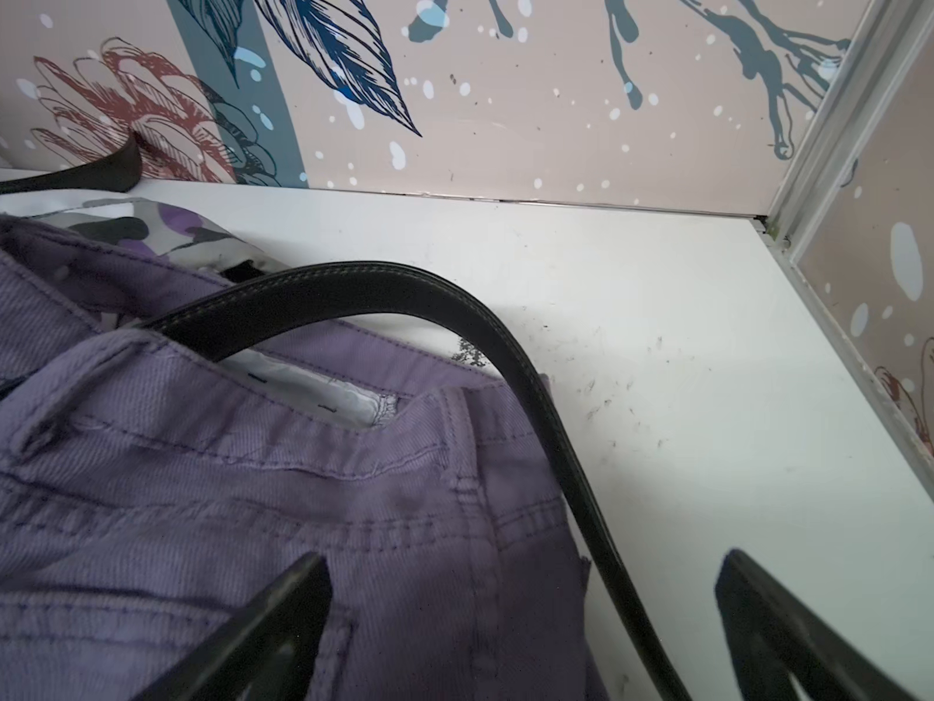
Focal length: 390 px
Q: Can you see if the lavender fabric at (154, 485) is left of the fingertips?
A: Yep
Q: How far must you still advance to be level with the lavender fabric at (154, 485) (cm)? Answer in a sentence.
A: The approach depth from the fingertips to the lavender fabric at (154, 485) is about 4.1 cm.
